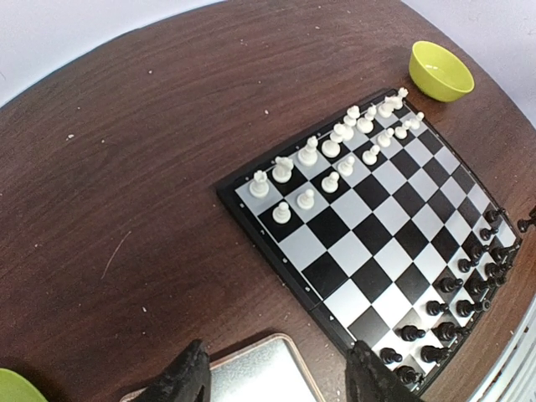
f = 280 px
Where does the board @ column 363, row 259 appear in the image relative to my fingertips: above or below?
The board @ column 363, row 259 appears above the fingertips in the image.
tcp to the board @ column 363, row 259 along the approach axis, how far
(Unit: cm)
That'd be 14.7 centimetres.
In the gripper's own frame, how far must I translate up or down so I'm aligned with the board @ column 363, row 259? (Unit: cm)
The up/down offset of the board @ column 363, row 259 from the tool axis, in the tool frame, is 5.9 centimetres down.
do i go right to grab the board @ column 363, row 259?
yes
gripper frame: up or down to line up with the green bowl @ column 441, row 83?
Move up.
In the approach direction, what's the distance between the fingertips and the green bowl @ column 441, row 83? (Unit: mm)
Close to 299 millimetres.
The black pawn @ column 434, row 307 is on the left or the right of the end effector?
Right, no doubt.
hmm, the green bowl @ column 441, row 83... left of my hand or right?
Hmm, right.
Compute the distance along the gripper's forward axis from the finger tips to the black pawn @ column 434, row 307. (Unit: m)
0.110 metres.
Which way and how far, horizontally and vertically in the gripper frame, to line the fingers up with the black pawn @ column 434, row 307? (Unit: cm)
Go 15.1 centimetres to the right and 9.5 centimetres down.
